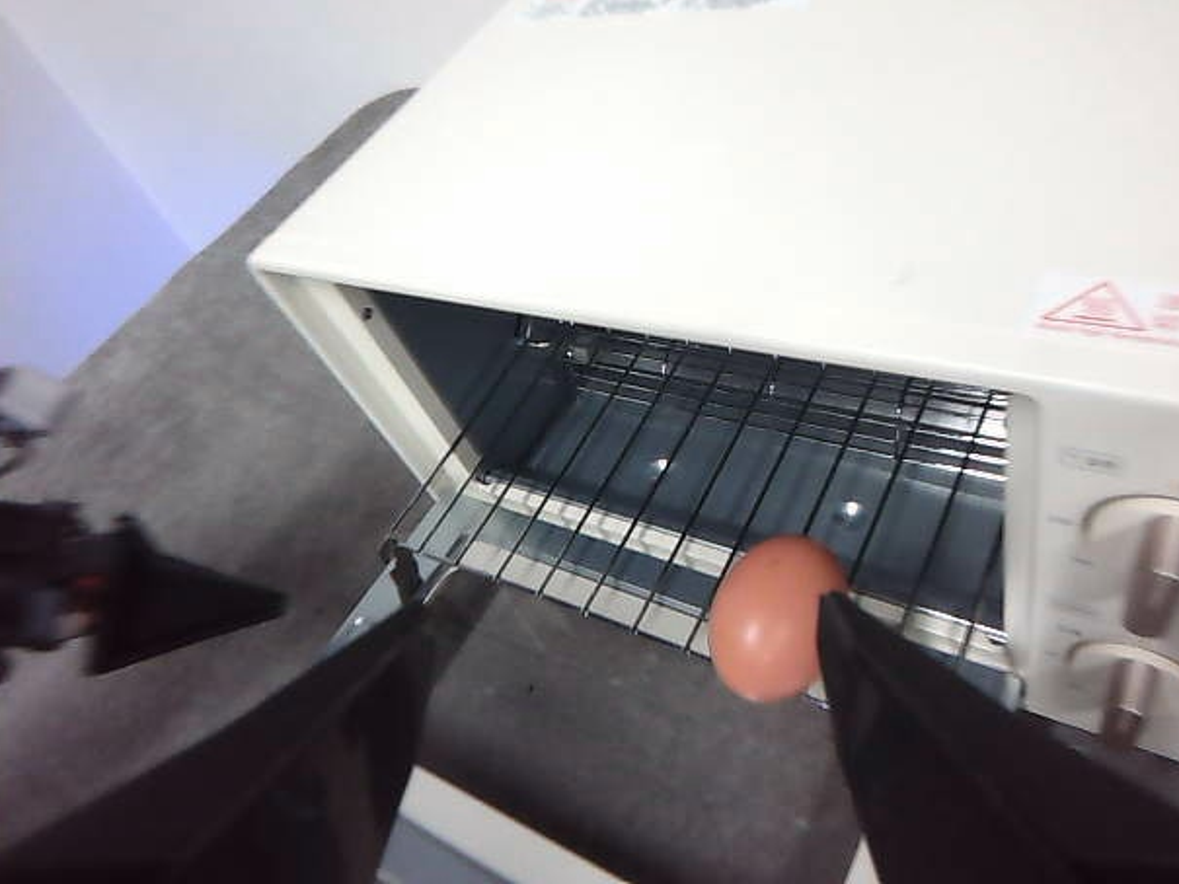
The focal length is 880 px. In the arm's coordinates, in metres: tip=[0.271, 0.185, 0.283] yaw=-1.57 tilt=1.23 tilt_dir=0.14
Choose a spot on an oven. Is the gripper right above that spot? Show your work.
Oven: pixel (862, 184)
Where the gripper would land: (732, 793)
Error right in the image ≈ 0.058 m
Error up in the image ≈ 0.173 m
Image right, in the arm's axes = (cos(yaw), sin(yaw)) = (cos(-1.57), sin(-1.57)) = (0.001, -1.000)
Image up, in the arm's axes = (-sin(yaw), cos(yaw)) = (1.000, 0.001)
Move = error right × image right + error up × image up = 0.058 × (0.001, -1.000) + 0.173 × (1.000, 0.001) = (0.173, -0.058) m
Target = tip + move = (0.271, 0.185) + (0.173, -0.058) = (0.444, 0.127) m
Length of the move = √(0.173² + (-0.058)²) = 0.182 m
Lined up (within 0.02 m)? 0.182 ≥ 0.02, so no
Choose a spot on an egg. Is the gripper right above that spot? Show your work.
Egg: pixel (774, 618)
Where the gripper would land: (732, 793)
Error right in the image ≈ -0.001 m
Error up in the image ≈ 0.097 m
Image right, in the arm's axes = (cos(yaw), sin(yaw)) = (cos(-1.57), sin(-1.57)) = (0.001, -1.000)
Image up, in the arm's axes = (-sin(yaw), cos(yaw)) = (1.000, 0.001)
Move = error right × image right + error up × image up = -0.001 × (0.001, -1.000) + 0.097 × (1.000, 0.001) = (0.097, 0.001) m
Target = tip + move = (0.271, 0.185) + (0.097, 0.001) = (0.368, 0.186) m
Length of the move = √(0.097² + 0.001²) = 0.097 m
Lined up (within 0.02 m)? 0.097 ≥ 0.02, so no
